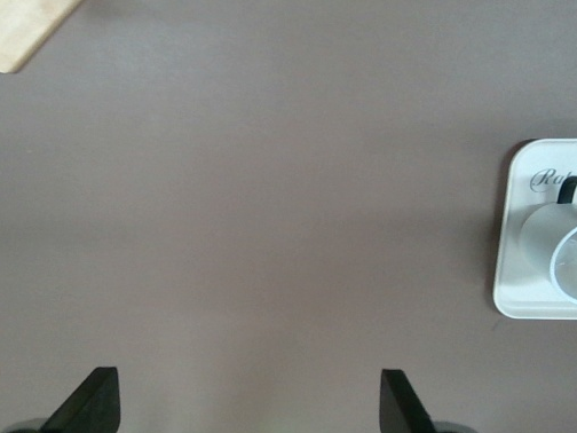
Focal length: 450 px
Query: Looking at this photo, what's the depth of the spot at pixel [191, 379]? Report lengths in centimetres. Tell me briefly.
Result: Looks like 61.0 cm.
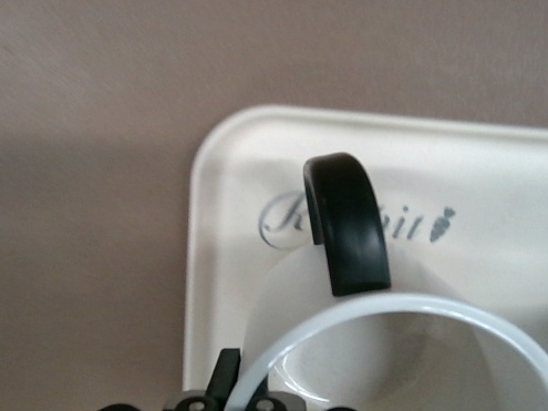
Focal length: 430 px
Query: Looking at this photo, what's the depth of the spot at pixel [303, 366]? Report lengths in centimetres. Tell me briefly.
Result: Looks like 19.1 cm.
